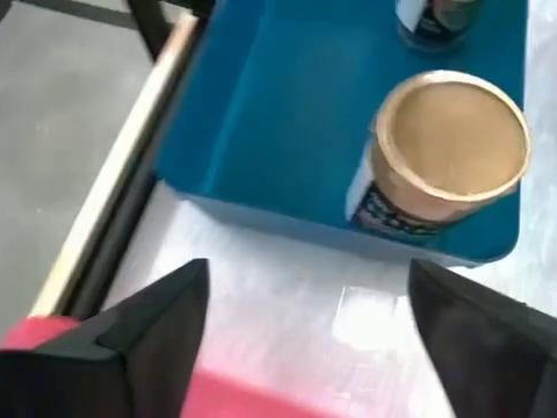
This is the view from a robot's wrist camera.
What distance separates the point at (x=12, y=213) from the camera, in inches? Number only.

47.6

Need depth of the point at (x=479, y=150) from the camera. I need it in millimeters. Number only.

141

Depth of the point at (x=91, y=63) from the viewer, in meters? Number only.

1.405

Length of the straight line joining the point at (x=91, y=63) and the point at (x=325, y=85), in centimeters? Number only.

141.0

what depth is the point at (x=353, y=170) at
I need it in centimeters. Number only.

26.5

